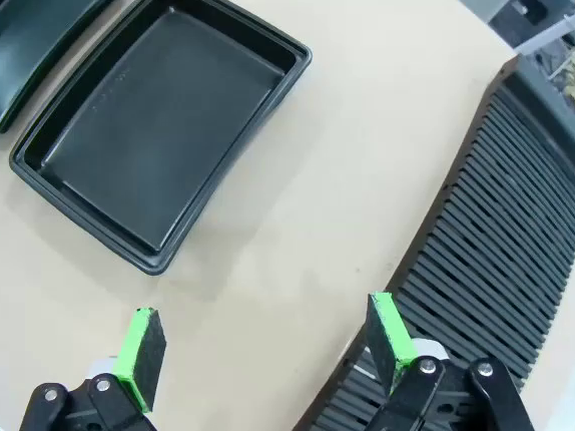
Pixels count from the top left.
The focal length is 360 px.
Can you tell how far the surface at x=529, y=392 is from the camera (inches)?
I'd estimate 11.3 inches.
Can you tell how far the surface at x=555, y=291 is from the camera (inches)?
I'd estimate 11.3 inches.
Can you tell how far the surface at x=345, y=354 is from the camera (inches)?
I'd estimate 10.0 inches.
Can you tell how far the surface at x=184, y=153 is from the camera (inches)?
I'd estimate 9.6 inches.
Can you tell how far the surface at x=158, y=100 is from the camera (inches)?
I'd estimate 9.7 inches.
